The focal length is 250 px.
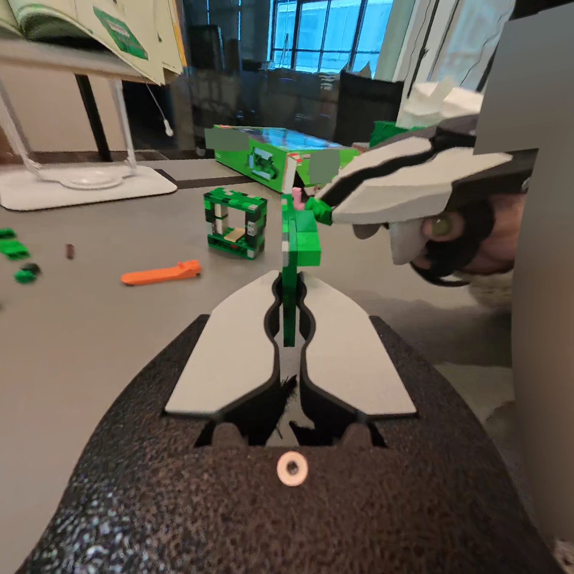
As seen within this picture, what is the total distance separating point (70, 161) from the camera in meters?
2.740

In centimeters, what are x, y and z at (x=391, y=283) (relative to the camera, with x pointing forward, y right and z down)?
(30.5, 12.6, -0.3)

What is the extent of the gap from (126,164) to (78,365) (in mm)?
428

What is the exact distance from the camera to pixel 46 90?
2643 millimetres

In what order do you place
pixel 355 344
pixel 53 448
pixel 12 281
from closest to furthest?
pixel 355 344
pixel 53 448
pixel 12 281

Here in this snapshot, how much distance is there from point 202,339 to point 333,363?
1.70 inches

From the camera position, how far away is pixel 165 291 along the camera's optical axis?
0.248 meters

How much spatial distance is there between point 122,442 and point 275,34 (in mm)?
6285

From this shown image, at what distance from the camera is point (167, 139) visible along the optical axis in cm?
363.5

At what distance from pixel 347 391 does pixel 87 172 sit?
565 mm

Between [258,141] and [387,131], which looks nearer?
[258,141]

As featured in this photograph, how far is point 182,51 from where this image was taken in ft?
1.310

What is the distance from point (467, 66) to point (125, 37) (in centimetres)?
446.2

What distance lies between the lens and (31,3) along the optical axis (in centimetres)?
26.1

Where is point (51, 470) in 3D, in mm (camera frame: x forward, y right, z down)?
(131, -121, 95)

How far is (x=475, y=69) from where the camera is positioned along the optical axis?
3.136 metres

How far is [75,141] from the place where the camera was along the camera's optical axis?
9.749 ft

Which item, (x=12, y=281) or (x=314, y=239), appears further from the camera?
(x=12, y=281)

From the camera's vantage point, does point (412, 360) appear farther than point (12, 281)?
No

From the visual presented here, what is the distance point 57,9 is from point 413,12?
454.2cm

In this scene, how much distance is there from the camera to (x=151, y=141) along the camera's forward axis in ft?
11.744

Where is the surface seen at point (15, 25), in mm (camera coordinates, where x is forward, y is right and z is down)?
(283, -291, -281)

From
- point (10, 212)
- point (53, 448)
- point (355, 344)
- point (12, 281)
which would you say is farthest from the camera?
point (10, 212)
